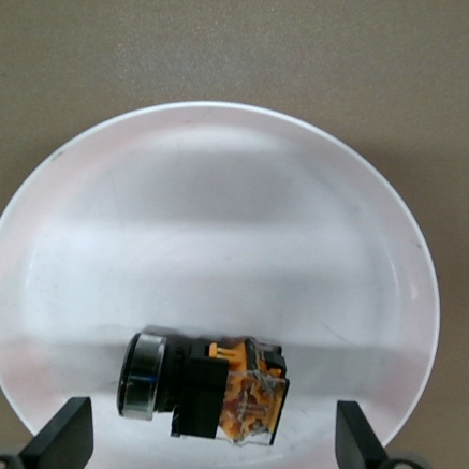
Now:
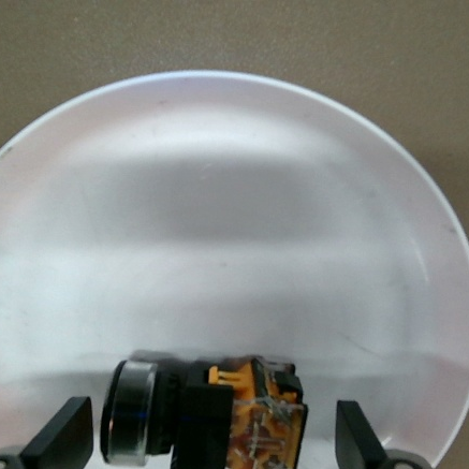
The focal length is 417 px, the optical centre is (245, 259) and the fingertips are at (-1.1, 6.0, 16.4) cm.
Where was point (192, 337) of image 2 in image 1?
[196, 317]
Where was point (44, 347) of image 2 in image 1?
[70, 317]
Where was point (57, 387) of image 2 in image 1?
[78, 352]
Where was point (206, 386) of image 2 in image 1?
[207, 359]
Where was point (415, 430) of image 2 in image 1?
[378, 411]
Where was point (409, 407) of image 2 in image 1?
[374, 391]
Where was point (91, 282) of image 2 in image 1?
[115, 266]
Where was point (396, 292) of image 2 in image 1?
[371, 293]
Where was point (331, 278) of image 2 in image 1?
[316, 276]
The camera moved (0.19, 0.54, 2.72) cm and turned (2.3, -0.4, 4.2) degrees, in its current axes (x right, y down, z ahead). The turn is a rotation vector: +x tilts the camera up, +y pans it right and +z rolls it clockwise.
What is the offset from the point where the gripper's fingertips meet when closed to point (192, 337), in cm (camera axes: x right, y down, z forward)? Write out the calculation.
In image 1: (196, 317)
Lens distortion: small
With the camera's turn undone = (196, 317) rotated by (-2.3, 0.4, -4.2) degrees = (204, 337)
Shift in x = 204 - 192 = 12 px
Pixels from centre = 204 - 245 = -41 px
Depth = (focal length × move right - pixels from centre × move ahead) / shift = (417 × 0.19 - (-41) × 2.72) / 12 = (79.23 - (-111.52)) / 12 = 190.75 / 12 = 15.9 cm
Right of the camera = (x - centre x) × depth / focal length = (192 - 245) × 15.9 / 417 = -2.0 cm
Down from the camera = (y - centre y) × depth / focal length = (337 - 259) × 15.9 / 417 = 3.0 cm
From the fingertips = (right, down, depth) - fingertips = (-2.0, 3.0, 15.9) - (-1.1, 6.0, 16.4) = (-0.9, -3.0, -0.5) cm
Would closing now pinch that exact spot? no
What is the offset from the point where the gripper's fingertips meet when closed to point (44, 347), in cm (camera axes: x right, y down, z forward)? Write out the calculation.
In image 1: (70, 317)
Lens distortion: small
With the camera's turn undone = (70, 317) rotated by (-2.3, 0.4, -4.2) degrees = (78, 347)
Shift in x = 78 - 44 = 34 px
Pixels from centre = 78 - 245 = -167 px
Depth = (focal length × move right - pixels from centre × move ahead) / shift = (417 × 0.19 - (-167) × 2.72) / 34 = (79.23 - (-454.24)) / 34 = 533.47 / 34 = 15.7 cm
Right of the camera = (x - centre x) × depth / focal length = (44 - 245) × 15.7 / 417 = -7.6 cm
Down from the camera = (y - centre y) × depth / focal length = (347 - 259) × 15.7 / 417 = 3.3 cm
From the fingertips = (right, down, depth) - fingertips = (-7.6, 3.3, 15.7) - (-1.1, 6.0, 16.4) = (-6.5, -2.7, -0.7) cm
Would closing now pinch that exact spot? no
